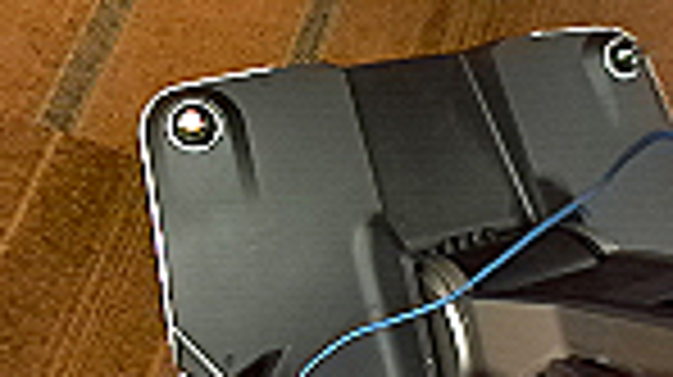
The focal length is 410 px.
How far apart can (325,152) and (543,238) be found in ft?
0.763

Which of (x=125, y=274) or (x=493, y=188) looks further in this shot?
(x=125, y=274)

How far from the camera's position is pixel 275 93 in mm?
450

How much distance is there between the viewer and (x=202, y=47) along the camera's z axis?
2.315 feet

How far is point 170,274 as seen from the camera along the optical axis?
0.402m

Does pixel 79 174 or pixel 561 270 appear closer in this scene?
pixel 561 270

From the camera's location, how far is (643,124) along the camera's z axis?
52.1cm

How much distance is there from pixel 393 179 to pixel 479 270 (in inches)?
6.13

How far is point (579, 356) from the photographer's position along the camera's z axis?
0.231 meters

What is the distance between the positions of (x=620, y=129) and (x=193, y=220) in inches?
20.51

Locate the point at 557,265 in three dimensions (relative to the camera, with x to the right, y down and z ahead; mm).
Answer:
(190, 67, 350)

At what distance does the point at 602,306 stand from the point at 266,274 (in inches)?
11.32

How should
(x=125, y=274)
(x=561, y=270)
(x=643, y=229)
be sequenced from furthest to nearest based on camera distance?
(x=125, y=274), (x=643, y=229), (x=561, y=270)

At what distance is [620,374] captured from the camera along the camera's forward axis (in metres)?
0.203

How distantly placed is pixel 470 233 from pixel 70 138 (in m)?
0.627

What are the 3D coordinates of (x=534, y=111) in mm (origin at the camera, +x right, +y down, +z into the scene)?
(240, -94, 496)

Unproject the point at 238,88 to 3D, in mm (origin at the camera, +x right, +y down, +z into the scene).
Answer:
(-104, -107, 444)

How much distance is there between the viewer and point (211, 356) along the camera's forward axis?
15.51 inches

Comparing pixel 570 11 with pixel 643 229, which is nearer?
pixel 643 229

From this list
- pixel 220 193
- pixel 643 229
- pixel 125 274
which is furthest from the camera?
pixel 125 274

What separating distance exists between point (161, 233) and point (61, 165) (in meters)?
0.376

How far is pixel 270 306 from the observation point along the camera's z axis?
1.340 feet

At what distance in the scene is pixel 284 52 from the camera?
0.720 meters
